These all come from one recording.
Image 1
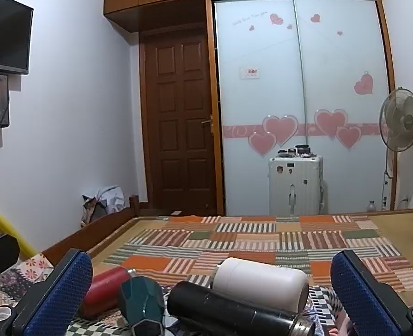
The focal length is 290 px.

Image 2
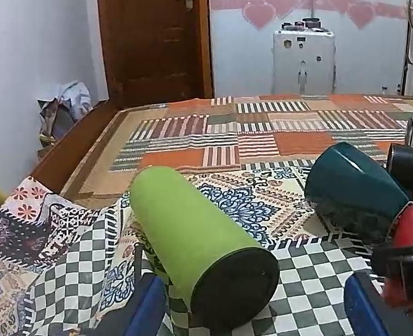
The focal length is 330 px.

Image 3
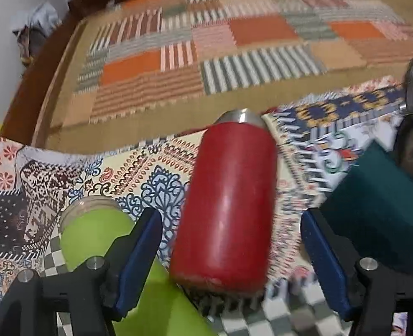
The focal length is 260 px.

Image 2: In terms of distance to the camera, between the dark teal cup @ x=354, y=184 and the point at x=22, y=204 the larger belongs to the point at x=22, y=204.
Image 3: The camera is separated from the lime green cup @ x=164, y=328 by 0.11 m.
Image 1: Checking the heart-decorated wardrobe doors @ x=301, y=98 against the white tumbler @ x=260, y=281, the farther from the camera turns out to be the heart-decorated wardrobe doors.
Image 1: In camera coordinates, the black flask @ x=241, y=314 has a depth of 0.32 m.
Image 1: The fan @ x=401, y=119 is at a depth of 1.56 m.
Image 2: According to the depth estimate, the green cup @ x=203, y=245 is 0.20 m from the camera.
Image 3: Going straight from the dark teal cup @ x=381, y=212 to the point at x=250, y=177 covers 0.08 m.
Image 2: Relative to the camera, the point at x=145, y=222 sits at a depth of 0.26 m.
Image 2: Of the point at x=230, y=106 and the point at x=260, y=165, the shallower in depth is the point at x=260, y=165.
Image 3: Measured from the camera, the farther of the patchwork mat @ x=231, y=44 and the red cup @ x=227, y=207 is the patchwork mat.
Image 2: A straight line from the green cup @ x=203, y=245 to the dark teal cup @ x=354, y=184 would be 0.14 m long.
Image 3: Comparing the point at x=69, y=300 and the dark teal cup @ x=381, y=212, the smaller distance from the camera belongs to the point at x=69, y=300.
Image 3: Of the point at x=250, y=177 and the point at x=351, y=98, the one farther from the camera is the point at x=351, y=98.
